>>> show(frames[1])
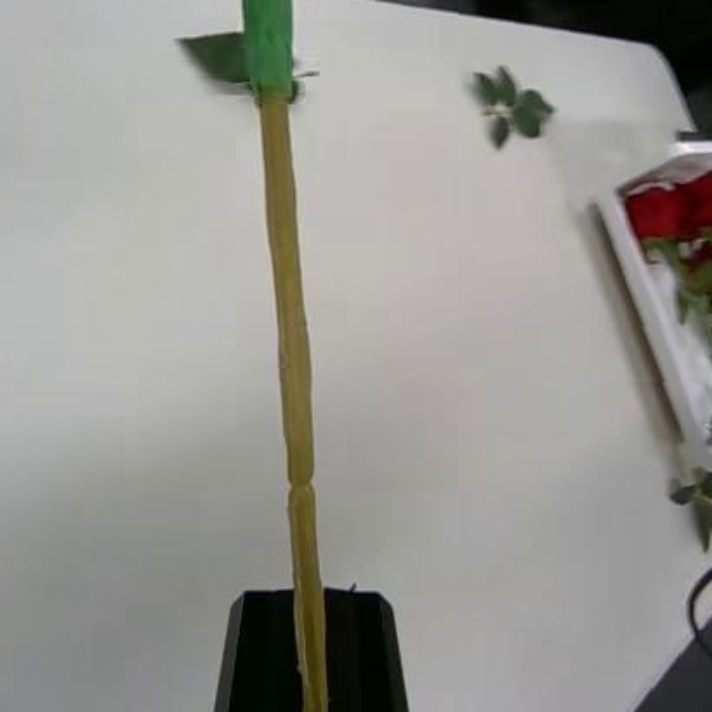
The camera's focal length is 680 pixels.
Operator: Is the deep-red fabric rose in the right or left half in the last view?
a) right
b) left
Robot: a) right
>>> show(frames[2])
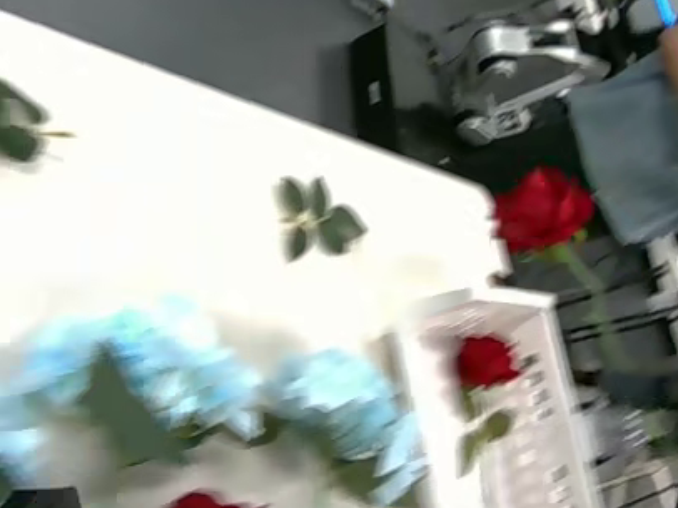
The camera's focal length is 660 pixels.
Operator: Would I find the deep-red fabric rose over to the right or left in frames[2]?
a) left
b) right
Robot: b) right
